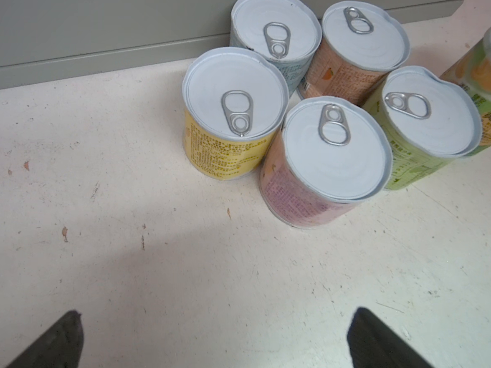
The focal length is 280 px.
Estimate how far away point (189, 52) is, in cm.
27.7
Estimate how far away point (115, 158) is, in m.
0.233
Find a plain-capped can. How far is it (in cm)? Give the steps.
Location: (426, 116)
Endpoints: (392, 72), (441, 167)
Size in pixels = sqrt((441 - 392)**2 + (167 - 72)**2) = 107 px
Physical size ~ 7.5 cm
Distance from the camera = focal length * physical size / size in pixels = 280 * 7.5 / 107 = 19.6 cm
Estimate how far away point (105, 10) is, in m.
0.218
